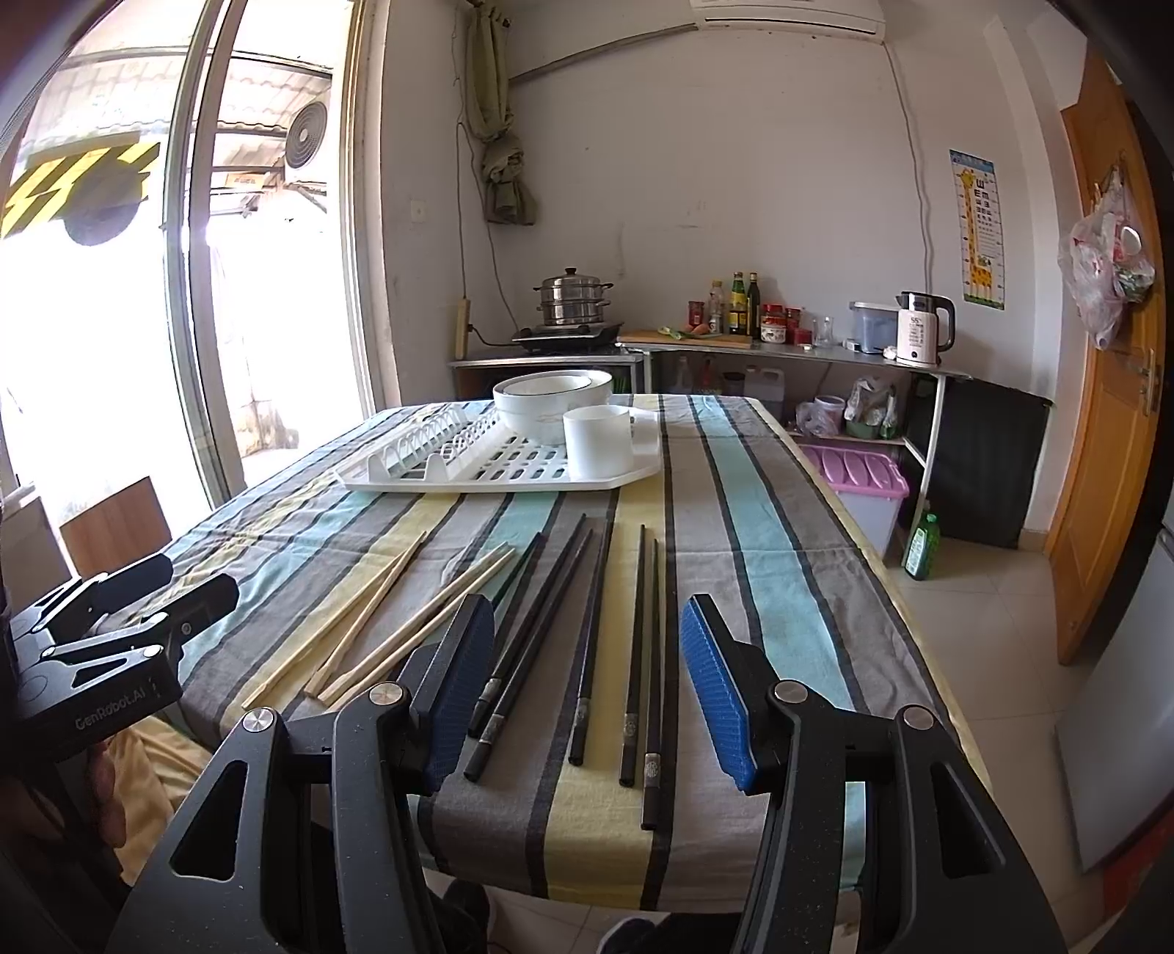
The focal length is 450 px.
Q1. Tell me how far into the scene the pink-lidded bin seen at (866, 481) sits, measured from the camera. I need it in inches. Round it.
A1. I'd estimate 51in.

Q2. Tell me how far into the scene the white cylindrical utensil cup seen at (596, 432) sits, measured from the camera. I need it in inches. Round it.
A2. I'd estimate 17in.

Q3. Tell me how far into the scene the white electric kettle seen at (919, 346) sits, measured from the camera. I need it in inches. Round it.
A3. I'd estimate 42in.

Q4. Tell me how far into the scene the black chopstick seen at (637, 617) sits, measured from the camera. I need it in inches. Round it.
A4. I'd estimate 11in.

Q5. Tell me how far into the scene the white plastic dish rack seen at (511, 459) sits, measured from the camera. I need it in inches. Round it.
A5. I'd estimate 21in.

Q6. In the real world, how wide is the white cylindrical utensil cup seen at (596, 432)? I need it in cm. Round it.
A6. That'd be about 7cm.

